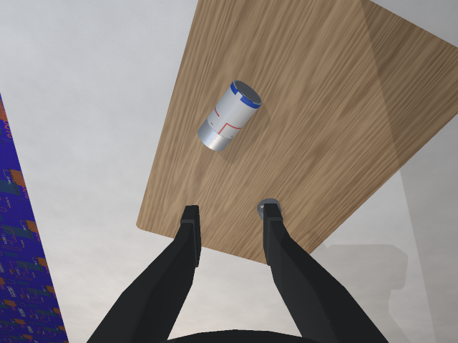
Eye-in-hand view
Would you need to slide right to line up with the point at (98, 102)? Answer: no
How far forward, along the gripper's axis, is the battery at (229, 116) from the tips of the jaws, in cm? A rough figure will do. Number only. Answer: 7
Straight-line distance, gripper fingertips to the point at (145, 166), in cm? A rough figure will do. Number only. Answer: 15
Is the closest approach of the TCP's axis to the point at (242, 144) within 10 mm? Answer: no
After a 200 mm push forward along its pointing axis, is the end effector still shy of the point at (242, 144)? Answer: no
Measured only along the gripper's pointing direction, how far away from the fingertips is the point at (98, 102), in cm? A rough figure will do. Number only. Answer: 10
